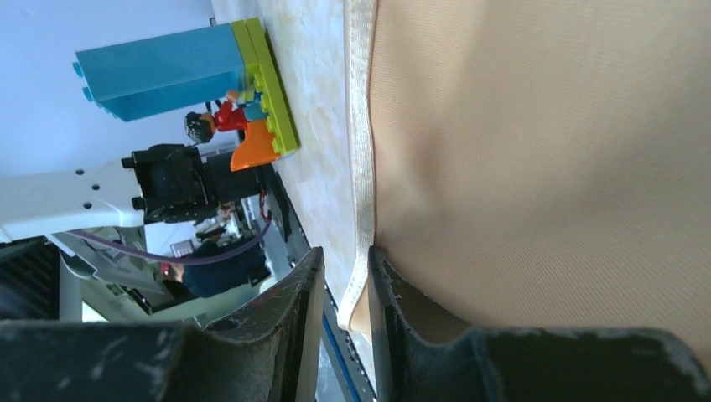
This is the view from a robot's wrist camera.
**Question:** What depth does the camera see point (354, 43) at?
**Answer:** 12.4 centimeters

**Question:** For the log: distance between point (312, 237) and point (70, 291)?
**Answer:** 441.1 centimeters

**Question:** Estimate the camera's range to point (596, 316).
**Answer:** 7.2 centimeters

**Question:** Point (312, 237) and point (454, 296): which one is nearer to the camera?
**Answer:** Point (454, 296)

